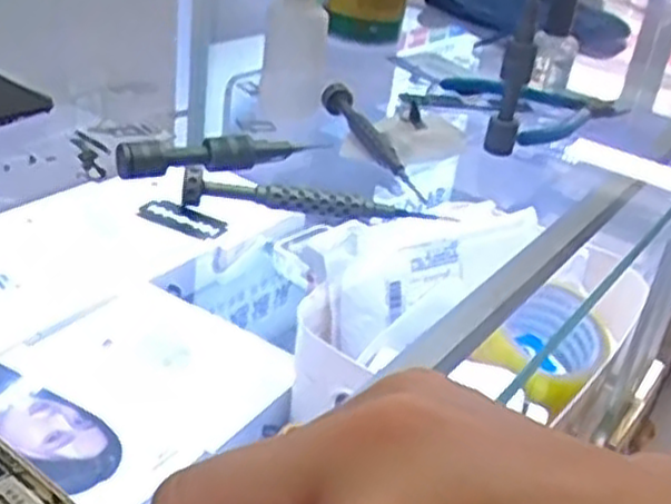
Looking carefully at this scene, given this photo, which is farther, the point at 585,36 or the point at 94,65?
the point at 94,65

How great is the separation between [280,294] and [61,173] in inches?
17.73

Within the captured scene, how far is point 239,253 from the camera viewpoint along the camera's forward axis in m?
0.822

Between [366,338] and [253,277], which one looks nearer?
[366,338]

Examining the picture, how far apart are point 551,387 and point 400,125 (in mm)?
246

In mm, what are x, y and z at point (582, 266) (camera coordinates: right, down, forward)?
(218, 13, 757)

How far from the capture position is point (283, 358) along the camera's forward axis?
2.260 feet

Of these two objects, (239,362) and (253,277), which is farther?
(253,277)

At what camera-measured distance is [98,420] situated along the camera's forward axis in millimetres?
587

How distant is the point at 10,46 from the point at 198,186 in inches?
35.39

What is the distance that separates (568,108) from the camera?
1.903 ft

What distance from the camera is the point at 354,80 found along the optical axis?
65.1 cm

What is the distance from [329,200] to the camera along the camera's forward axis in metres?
0.392

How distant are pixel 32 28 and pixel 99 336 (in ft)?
2.037

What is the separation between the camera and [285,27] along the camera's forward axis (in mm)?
487

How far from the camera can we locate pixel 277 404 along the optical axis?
64.2 centimetres

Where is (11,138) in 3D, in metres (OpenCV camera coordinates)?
(-0.159, -0.056, 0.420)

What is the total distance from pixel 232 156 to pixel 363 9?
10.25 inches

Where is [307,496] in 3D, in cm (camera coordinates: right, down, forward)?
(-0.5, 4.5, 15.6)

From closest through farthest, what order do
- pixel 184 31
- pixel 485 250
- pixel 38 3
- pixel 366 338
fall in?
pixel 366 338 → pixel 485 250 → pixel 184 31 → pixel 38 3

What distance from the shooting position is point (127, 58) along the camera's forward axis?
3.579 feet

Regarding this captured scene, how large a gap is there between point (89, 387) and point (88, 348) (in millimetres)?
48

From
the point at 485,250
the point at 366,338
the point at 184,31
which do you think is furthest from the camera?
the point at 184,31
